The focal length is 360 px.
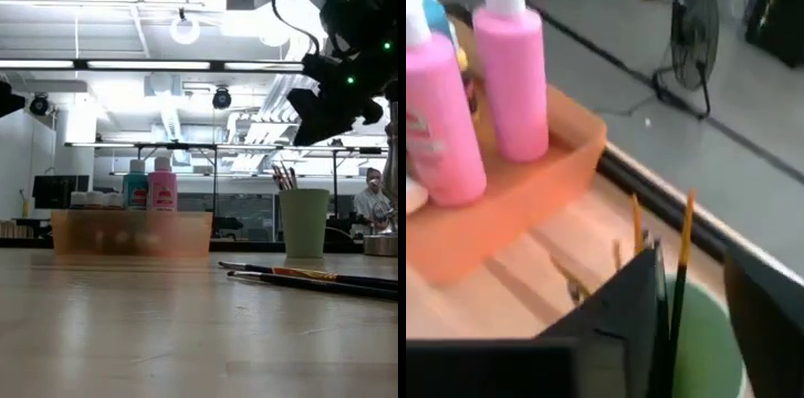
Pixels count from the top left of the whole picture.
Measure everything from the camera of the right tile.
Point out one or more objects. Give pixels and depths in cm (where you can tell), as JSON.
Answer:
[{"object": "green cup", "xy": [704, 343], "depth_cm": 18.0}, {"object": "brush", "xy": [679, 278]}]

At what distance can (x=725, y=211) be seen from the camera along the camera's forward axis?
1438mm

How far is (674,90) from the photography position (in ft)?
6.363

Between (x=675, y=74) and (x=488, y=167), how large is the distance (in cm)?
169.6

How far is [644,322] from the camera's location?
0.073 m

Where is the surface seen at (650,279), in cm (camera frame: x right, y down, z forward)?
(1.1, 1.9, 8.2)

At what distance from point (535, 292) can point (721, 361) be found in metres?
0.166

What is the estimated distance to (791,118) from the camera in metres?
1.901

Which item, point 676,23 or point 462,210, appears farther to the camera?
point 676,23

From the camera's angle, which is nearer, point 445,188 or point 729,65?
point 445,188

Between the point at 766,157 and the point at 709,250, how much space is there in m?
1.550

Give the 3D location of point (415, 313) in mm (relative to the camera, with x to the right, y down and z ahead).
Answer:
(-134, 82, 279)

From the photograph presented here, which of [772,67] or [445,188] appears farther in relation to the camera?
[772,67]

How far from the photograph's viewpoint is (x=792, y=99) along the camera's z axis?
2035 mm

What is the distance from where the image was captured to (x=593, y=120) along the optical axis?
325 millimetres

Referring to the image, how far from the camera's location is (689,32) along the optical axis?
1.655 metres

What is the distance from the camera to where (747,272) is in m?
0.081

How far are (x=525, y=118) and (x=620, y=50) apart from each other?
6.553ft
